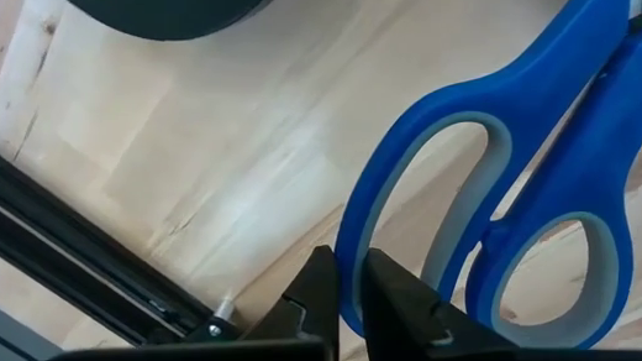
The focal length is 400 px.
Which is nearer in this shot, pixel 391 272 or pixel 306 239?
pixel 391 272

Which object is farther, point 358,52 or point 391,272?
point 358,52

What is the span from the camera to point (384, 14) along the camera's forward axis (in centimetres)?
19.5

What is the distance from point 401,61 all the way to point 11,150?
272 millimetres

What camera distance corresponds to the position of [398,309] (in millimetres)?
69

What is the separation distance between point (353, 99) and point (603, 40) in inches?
5.25

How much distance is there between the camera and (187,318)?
30.7 centimetres

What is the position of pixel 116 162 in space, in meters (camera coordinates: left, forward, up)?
(0.137, 0.269, 0.012)

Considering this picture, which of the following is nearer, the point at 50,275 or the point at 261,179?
the point at 261,179

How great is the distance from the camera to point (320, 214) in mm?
256

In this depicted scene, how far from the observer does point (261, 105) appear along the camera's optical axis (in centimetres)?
23.0

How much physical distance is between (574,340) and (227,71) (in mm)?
199

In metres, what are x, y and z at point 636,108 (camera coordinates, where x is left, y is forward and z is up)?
(-0.076, 0.096, 0.017)

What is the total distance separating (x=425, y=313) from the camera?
67 millimetres

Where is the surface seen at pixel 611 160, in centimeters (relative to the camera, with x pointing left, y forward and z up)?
(-7.3, 9.9, 0.5)

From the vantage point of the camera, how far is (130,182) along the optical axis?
27.5 centimetres

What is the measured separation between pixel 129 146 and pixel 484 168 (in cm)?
22.9

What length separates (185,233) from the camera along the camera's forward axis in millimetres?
287

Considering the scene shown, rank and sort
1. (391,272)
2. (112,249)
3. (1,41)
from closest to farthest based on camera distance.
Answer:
(391,272) < (1,41) < (112,249)

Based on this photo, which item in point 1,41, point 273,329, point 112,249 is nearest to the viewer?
point 273,329

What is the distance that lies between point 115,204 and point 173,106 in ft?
0.319

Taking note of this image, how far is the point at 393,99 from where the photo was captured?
21.3 centimetres

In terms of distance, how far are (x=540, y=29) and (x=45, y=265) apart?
1.220 feet
